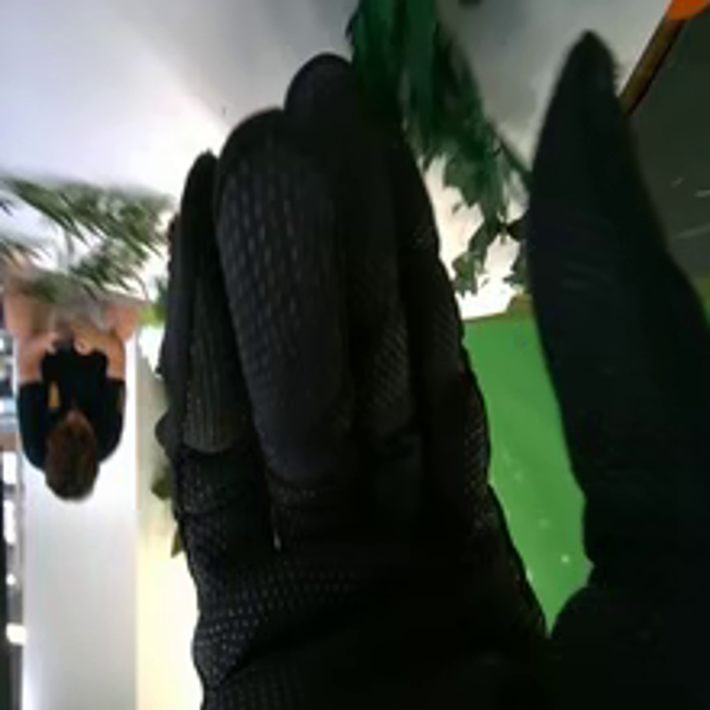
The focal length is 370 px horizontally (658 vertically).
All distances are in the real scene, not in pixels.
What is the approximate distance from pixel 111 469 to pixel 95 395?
1267 mm

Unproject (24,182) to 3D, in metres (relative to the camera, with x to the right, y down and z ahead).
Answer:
(-0.129, -0.038, 0.143)

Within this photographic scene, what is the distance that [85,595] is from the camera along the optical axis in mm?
3001

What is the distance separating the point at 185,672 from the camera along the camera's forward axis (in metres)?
3.32

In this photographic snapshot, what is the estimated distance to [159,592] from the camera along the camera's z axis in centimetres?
311.1

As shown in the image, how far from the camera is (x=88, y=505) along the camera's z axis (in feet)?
9.97

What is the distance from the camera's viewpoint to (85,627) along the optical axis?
9.794 ft

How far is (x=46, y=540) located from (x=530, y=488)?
3768 millimetres

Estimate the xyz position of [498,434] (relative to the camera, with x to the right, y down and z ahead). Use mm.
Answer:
(497, 154, 1256)

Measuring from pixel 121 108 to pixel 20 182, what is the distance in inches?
2.40

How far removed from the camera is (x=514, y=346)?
49.30 inches

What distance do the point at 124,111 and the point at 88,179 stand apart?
0.04 metres

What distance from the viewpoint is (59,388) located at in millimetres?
1927

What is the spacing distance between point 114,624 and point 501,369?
320.9 centimetres

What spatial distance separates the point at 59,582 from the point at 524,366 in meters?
3.70

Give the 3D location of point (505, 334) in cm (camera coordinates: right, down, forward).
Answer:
(52.1, -4.1, 125.8)

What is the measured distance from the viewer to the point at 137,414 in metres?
3.02

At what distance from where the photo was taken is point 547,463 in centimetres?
121.4
